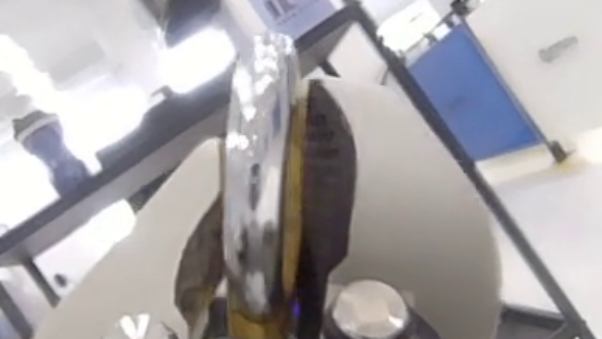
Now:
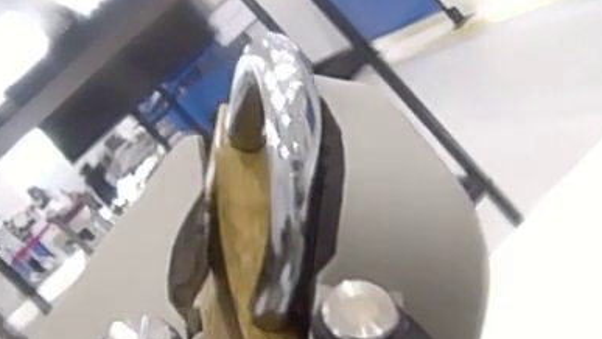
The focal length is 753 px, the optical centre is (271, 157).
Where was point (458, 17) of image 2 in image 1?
[559, 153]
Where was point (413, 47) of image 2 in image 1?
[512, 174]
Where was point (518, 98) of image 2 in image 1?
out of view
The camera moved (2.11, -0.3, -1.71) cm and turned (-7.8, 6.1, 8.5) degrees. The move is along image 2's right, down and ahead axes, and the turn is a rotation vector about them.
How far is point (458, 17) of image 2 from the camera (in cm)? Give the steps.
Same point in image 1: (559, 153)
Lens distortion: small
With the camera's turn undone = (559, 153) rotated by (7.8, -6.1, -8.5) degrees = (463, 16)
Shift in x = 463 - 458 = 5 px, too small to triangulate
Depth by eye ≈ 424.7 cm
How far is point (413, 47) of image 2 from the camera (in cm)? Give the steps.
Same point in image 1: (512, 174)
Lens distortion: small
With the camera's turn undone = (512, 174) rotated by (7.8, -6.1, -8.5) degrees = (421, 43)
Shift in x = 421 - 413 = 8 px, too small to triangulate
Depth by eye ≈ 465.1 cm
